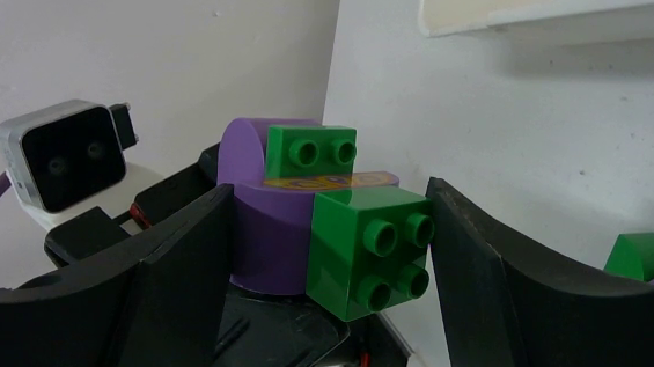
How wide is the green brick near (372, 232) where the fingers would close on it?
1.3 in
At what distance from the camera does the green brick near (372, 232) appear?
4.6 in
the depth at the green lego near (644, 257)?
7.8 in
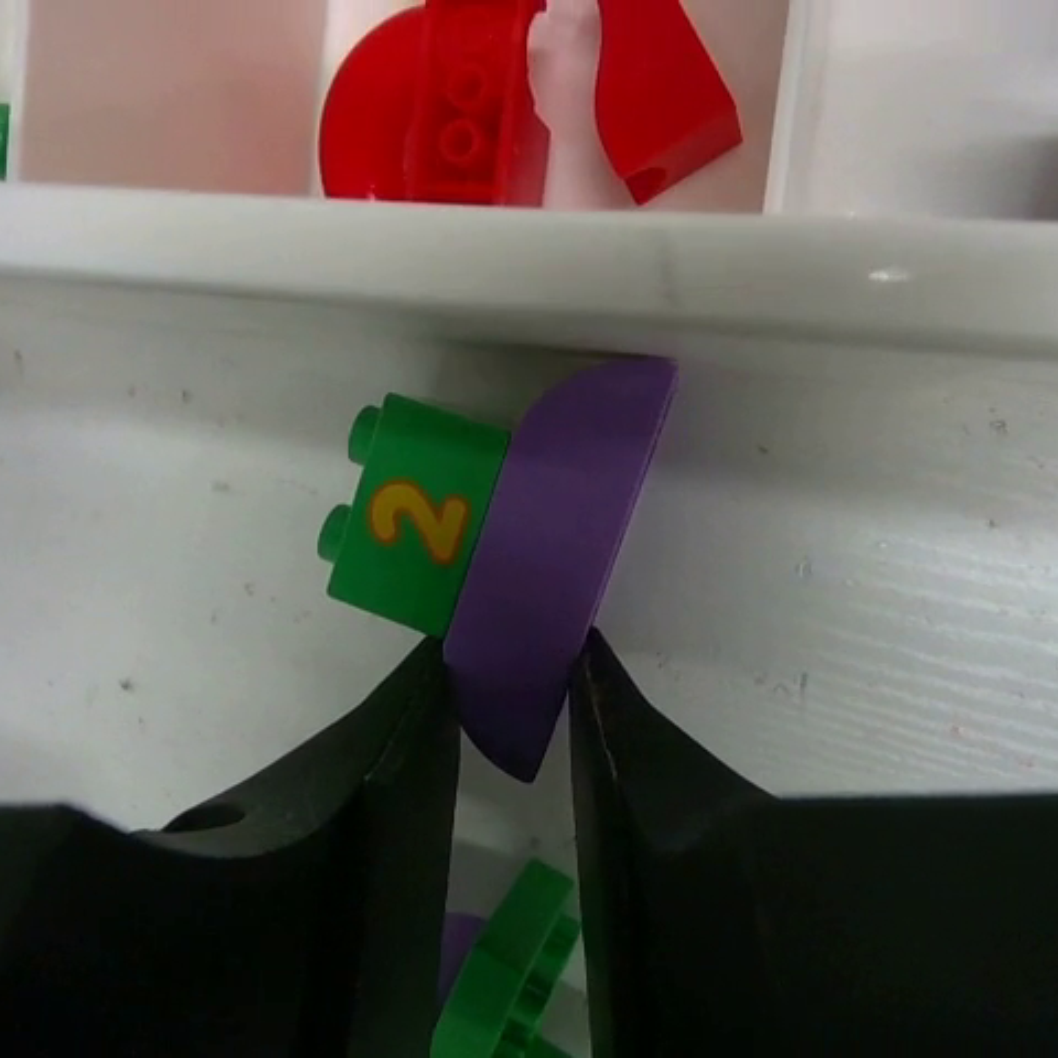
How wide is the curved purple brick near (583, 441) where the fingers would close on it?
0.7 in
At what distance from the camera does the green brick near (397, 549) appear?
4.9 in
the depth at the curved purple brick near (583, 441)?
4.7 in
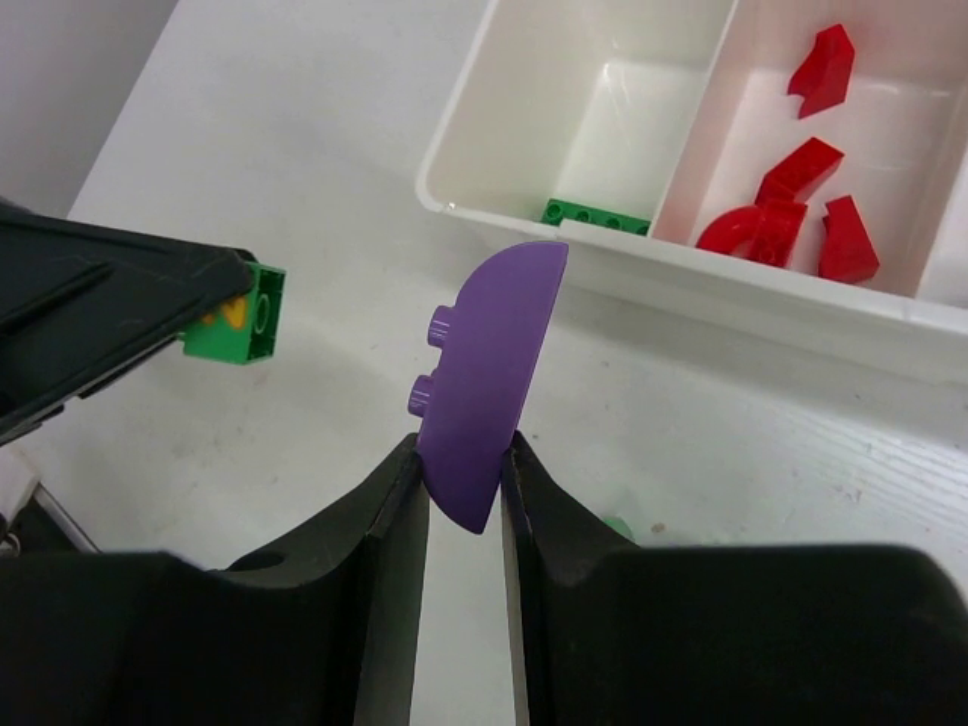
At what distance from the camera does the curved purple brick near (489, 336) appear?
4.8 in
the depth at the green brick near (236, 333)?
7.1 in
